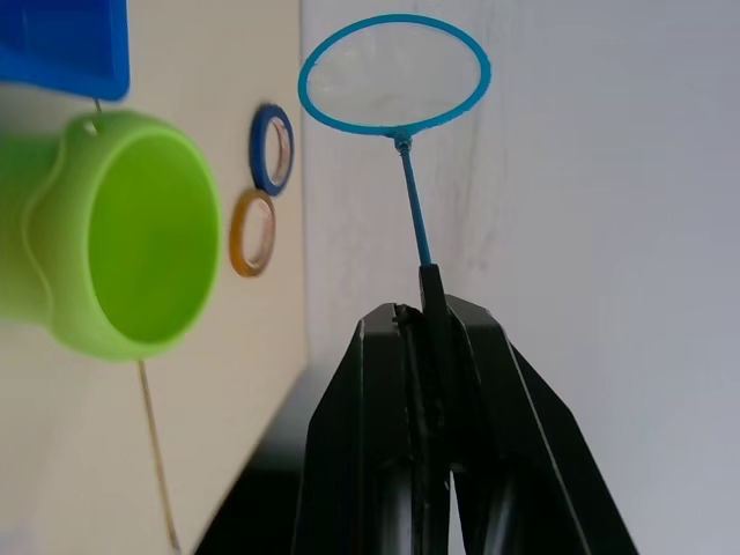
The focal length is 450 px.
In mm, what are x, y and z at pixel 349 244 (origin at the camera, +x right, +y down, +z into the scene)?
(-29, -43, 655)

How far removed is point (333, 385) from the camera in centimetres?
7.2

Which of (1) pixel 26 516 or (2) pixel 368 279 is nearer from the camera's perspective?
(1) pixel 26 516

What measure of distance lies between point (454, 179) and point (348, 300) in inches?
9.22

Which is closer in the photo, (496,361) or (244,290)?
(496,361)

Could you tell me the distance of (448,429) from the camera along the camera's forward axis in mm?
64

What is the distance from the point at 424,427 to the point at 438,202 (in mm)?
588

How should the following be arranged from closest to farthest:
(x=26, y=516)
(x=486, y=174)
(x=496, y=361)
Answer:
(x=496, y=361)
(x=26, y=516)
(x=486, y=174)

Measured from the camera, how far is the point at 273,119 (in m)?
0.49

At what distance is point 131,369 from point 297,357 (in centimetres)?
38.8

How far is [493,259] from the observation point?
651mm

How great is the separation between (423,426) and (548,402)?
19 millimetres

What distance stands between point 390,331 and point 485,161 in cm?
57.1

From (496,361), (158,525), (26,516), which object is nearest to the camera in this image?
(496,361)

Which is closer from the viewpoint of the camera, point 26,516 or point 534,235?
point 26,516

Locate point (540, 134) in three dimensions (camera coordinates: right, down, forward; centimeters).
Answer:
(22.1, -18.0, 58.1)

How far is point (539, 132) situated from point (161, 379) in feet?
1.70

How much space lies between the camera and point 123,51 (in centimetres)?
20.5

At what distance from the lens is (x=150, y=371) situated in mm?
338

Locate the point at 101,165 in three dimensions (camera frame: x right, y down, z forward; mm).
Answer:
(-97, -39, 162)

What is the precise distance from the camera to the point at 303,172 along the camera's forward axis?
0.61 meters

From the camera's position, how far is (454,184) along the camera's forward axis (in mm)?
623

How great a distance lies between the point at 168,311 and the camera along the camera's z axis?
8.58 inches
